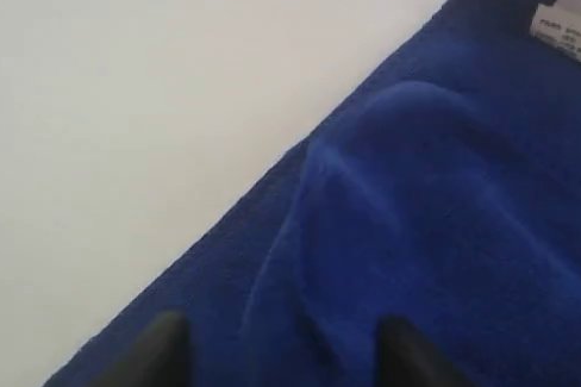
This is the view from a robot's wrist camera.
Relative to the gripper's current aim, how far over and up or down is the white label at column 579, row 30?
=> 0.097 m to the right and 0.058 m up
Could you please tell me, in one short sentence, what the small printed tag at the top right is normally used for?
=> It is normally used to give information about the item it is attached to, such as care instructions.
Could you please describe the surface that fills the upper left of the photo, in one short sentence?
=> It is a plain, pale, off-white surface.
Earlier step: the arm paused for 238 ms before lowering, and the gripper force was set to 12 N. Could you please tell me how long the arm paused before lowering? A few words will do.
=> 238 ms
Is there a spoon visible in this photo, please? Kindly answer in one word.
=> No
